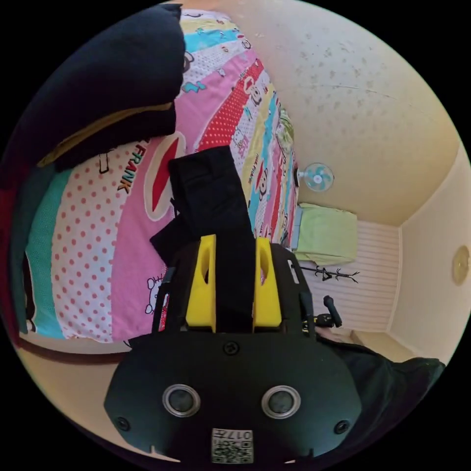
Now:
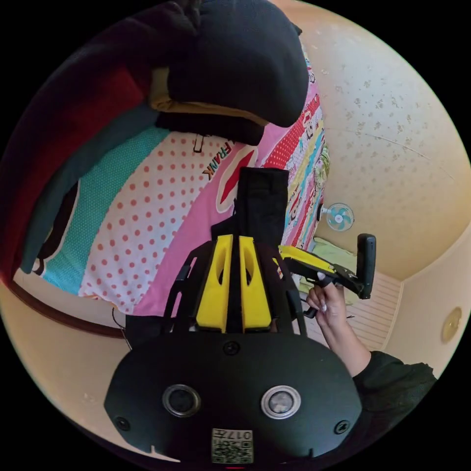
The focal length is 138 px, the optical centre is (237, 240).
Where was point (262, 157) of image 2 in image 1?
[193, 141]
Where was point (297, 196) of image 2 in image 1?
[260, 169]
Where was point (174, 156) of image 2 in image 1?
[82, 190]
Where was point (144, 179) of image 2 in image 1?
[65, 225]
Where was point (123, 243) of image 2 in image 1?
[72, 287]
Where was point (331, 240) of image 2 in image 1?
[317, 202]
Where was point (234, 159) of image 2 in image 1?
[154, 157]
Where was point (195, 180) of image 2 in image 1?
[112, 201]
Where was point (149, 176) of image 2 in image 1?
[68, 220]
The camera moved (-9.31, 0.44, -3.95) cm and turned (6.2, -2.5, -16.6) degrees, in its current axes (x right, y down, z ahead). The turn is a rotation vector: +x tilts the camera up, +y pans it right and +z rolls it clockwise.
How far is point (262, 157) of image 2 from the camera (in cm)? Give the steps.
Same point in image 1: (193, 141)
Lens distortion: too large to triangulate
Depth by eye ≈ 33.4 cm
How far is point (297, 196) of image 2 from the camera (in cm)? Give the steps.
Same point in image 1: (260, 169)
Lens distortion: too large to triangulate
Depth by eye ≈ 66.3 cm
